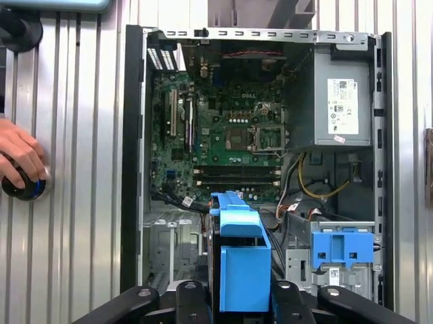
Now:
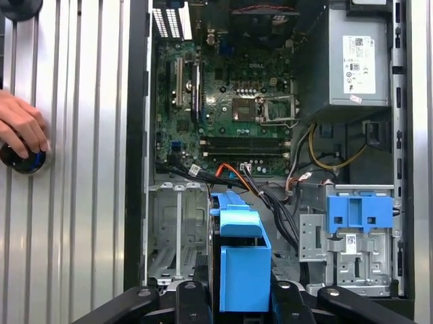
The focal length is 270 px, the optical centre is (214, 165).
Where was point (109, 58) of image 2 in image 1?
[106, 88]
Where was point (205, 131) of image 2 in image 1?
[198, 159]
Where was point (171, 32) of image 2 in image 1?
[165, 65]
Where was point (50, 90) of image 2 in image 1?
[49, 119]
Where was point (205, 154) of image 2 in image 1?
[198, 183]
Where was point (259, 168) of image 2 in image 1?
[250, 195]
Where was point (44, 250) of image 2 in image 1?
[45, 273]
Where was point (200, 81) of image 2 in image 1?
[193, 115]
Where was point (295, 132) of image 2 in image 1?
[286, 159]
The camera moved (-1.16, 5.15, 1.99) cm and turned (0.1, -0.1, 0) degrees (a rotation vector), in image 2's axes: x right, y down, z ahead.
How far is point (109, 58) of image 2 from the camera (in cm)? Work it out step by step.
Same point in image 1: (106, 88)
Lens distortion: small
With the camera's turn undone = (106, 88) rotated by (-0.1, 0.1, 0) degrees = (107, 89)
Shift in y = 89 - 58 = 31 px
Pixels from centre = 89 - 165 = -76 px
Depth = (focal length * move down - pixels from centre * move ahead) / shift = (270 * 5.15 - (-76) * 1.99) / 31 = (1390.5 - (-151.24)) / 31 = 1541.74 / 31 = 49.7 cm
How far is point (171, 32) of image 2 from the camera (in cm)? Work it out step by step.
Same point in image 1: (165, 65)
Lens distortion: small
With the camera's turn undone = (165, 65) rotated by (-0.1, 0.1, 0) degrees = (166, 66)
Shift in y = 66 - 32 = 34 px
Pixels from centre = 66 - 165 = -99 px
Depth = (focal length * move down - pixels from centre * move ahead) / shift = (270 * 5.15 - (-99) * 1.99) / 34 = (1390.5 - (-197.01)) / 34 = 1587.51 / 34 = 46.7 cm
